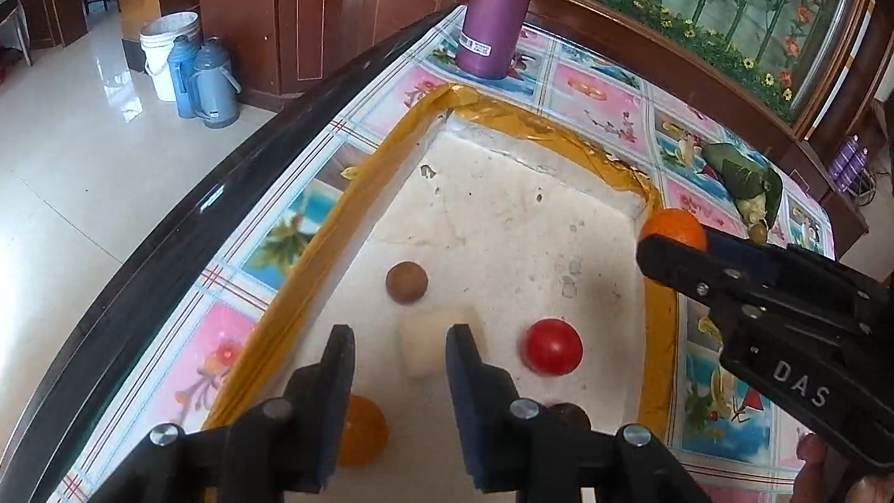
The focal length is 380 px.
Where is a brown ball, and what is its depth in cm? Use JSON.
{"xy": [406, 282], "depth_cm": 19.0}
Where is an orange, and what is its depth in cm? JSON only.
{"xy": [673, 229], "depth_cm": 13.2}
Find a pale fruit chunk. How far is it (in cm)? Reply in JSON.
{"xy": [423, 347], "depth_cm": 18.6}
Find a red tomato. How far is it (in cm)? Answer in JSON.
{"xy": [552, 347], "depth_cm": 17.2}
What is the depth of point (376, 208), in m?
0.219
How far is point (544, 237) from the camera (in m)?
0.243
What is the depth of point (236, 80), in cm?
141.7
